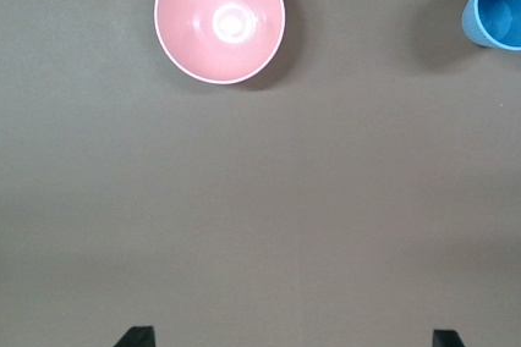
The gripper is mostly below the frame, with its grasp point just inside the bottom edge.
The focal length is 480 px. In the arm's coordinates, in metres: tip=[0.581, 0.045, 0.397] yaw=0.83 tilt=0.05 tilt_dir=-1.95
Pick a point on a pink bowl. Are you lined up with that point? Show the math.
Pink bowl: at (219, 1)
Where the gripper would land: (334, 172)
Offset right in the picture ~ -0.124 m
Offset up in the picture ~ 0.195 m
Picture right, in the arm's axes = (cos(yaw), sin(yaw)) = (cos(0.83), sin(0.83)) = (0.675, 0.738)
Picture up, in the arm's axes = (-sin(yaw), cos(yaw)) = (-0.738, 0.675)
Move = offset right * picture right + offset up * picture up = -0.124 * (0.675, 0.738) + 0.195 * (-0.738, 0.675) = (-0.228, 0.040) m
New position = tip + move = (0.581, 0.045) + (-0.228, 0.040) = (0.353, 0.085) m
Distance to move = sqrt((-0.228)**2 + 0.040**2) = 0.231 m
Lined up (within 0.02 m)? 0.231 >= 0.02, so no
